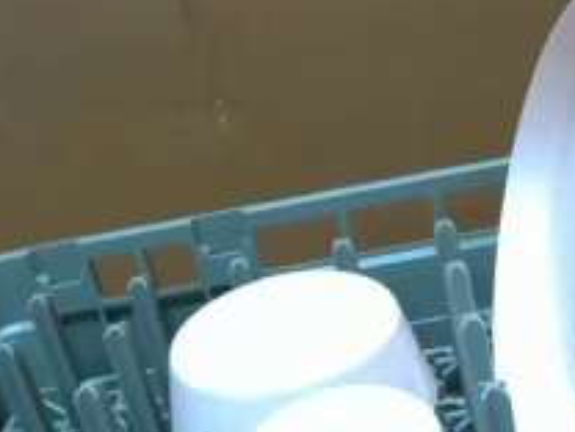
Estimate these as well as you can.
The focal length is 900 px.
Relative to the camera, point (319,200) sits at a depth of 48.8 centimeters.
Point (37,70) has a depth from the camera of 61.8 centimeters.
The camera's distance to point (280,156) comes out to 61.4 centimeters.
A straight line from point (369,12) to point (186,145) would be 15.0 centimeters long.
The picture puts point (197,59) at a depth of 60.0 centimeters.
